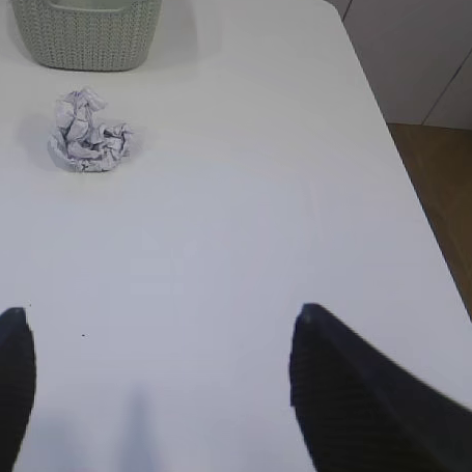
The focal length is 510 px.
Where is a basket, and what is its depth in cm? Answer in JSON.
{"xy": [75, 26], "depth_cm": 48.1}
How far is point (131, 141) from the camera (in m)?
0.476
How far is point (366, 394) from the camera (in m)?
0.081
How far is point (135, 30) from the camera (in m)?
0.492
